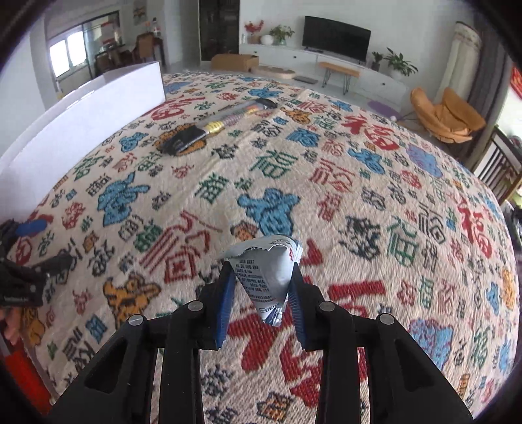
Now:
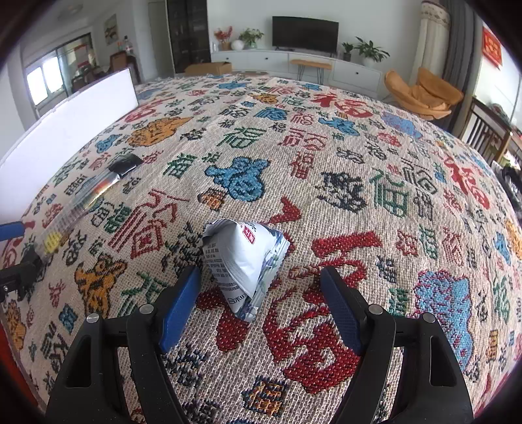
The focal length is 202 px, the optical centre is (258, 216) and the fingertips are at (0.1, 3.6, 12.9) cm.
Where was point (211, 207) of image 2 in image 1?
[243, 241]
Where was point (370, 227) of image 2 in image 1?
[379, 276]
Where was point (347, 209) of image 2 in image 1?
[363, 257]
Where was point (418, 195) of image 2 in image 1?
[426, 246]
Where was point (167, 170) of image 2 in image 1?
[199, 191]
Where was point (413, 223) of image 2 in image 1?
[417, 274]
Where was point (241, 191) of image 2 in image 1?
[272, 228]
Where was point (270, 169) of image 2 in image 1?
[299, 207]
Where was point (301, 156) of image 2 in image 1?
[330, 197]
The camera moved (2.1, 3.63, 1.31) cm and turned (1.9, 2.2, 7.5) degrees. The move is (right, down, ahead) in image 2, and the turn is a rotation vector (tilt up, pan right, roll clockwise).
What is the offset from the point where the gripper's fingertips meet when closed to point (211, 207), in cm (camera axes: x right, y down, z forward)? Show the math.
Match in image 1: (243, 241)
Lens distortion: small
With the camera's turn undone = (243, 241) rotated by (-1.9, -2.2, -7.5) degrees = (239, 250)
Parallax in y = 250 − 207 = 43 px
Pixels from centre = 250 − 216 = 34 px
Depth = (focal length × move down − pixels from centre × move ahead) ÷ parallax = (202 × 3.63 − 34 × 1.31) ÷ 43 = (733.26 − 44.54) ÷ 43 = 688.72 ÷ 43 = 16.0 cm
Right of the camera = (x − centre x) × depth ÷ focal length = (211 − 258) × 16.0 ÷ 202 = -3.7 cm
Down from the camera = (y − centre y) × depth ÷ focal length = (207 − 216) × 16.0 ÷ 202 = -0.7 cm
Offset = (right, down, depth) − fingertips = (-3.7, -0.7, 16.0) − (0.1, 3.6, 12.9) = (-3.8, -4.3, 3.1) cm
Is that point where the fingertips would close? no
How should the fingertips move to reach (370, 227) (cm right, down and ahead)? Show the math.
Match in image 1: (379, 276)
Lens distortion: too large to triangulate
Estimated depth ≈ 14.2 cm
Right of the camera ≈ 8.9 cm
Down from the camera ≈ 0.9 cm
Offset = (right, down, depth) − fingertips = (8.9, 0.9, 14.2) − (0.1, 3.6, 12.9) = (8.8, -2.7, 1.3) cm
Is that point where the fingertips would close? no
